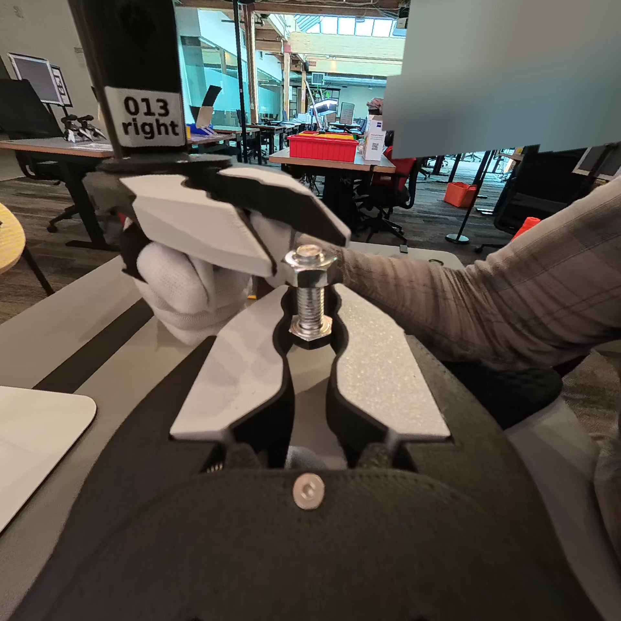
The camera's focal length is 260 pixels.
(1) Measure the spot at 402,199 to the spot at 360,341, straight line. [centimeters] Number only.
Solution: 255
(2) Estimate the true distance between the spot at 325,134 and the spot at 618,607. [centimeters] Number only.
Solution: 222
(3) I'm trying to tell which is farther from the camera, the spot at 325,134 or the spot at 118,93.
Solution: spot at 325,134
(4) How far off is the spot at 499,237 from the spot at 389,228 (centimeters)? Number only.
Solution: 143
